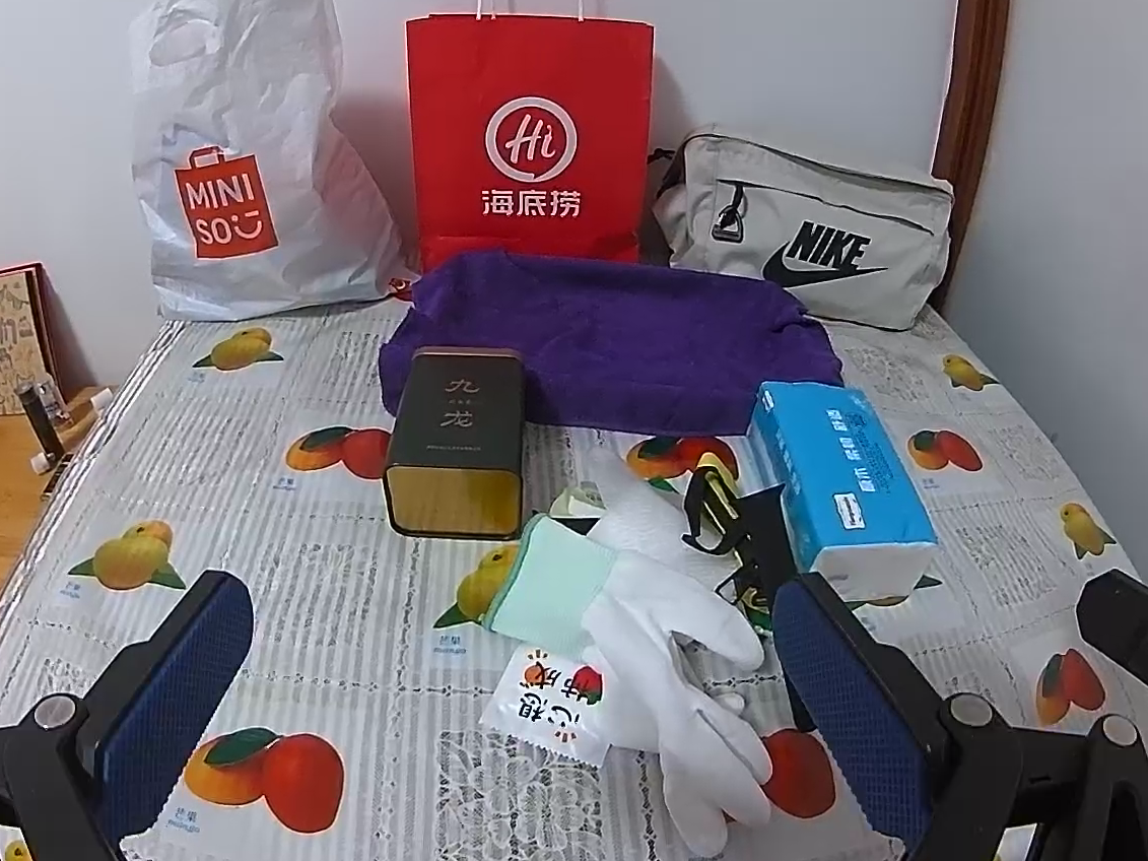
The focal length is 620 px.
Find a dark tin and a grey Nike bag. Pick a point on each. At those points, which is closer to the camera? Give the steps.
Dark tin: at (460, 446), depth ≈ 35.7 cm
Grey Nike bag: at (808, 233), depth ≈ 57.6 cm
Comparison: 35.7 < 57.6
Answer: dark tin
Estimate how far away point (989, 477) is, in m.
0.420
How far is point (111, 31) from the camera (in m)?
0.523
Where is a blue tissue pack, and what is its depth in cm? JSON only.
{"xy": [838, 476], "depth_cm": 34.5}
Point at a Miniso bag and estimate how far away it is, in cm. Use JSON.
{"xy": [242, 151], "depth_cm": 45.1}
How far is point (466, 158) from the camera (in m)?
0.564
